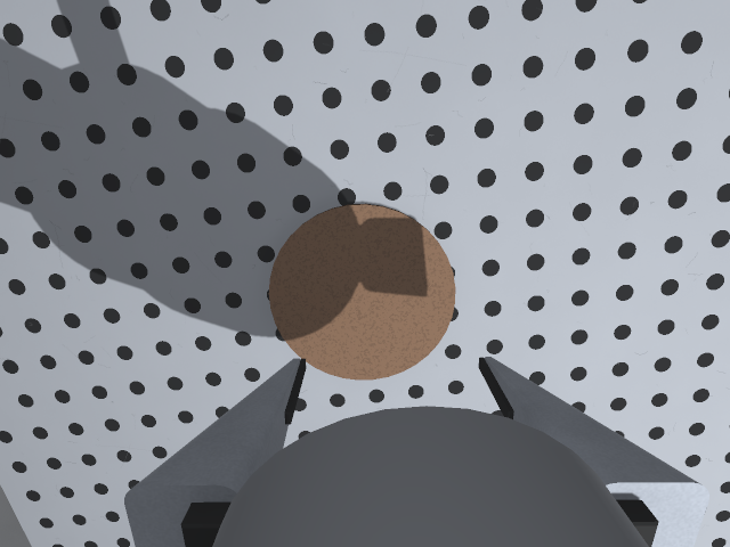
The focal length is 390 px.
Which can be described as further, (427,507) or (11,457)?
(11,457)

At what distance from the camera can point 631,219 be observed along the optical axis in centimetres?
19.7

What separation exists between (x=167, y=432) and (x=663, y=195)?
0.31 metres

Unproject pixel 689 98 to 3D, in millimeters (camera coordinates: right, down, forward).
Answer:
(150, -81, 181)

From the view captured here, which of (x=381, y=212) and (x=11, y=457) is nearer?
(x=381, y=212)

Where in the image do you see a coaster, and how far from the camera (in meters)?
[362, 292], 0.207 meters

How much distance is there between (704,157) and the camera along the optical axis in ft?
0.62

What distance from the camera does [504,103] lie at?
18.3 cm

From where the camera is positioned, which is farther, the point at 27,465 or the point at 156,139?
the point at 27,465

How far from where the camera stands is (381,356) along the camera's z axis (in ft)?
0.71

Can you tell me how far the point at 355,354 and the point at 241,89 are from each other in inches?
5.76

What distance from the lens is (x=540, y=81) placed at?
7.07 inches

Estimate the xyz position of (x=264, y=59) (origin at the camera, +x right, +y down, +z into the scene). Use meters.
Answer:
(-0.046, -0.098, 0.179)

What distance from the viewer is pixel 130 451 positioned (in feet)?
0.80

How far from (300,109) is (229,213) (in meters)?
0.06

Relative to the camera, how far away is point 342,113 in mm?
185

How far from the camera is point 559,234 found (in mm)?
200

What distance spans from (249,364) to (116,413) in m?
0.09
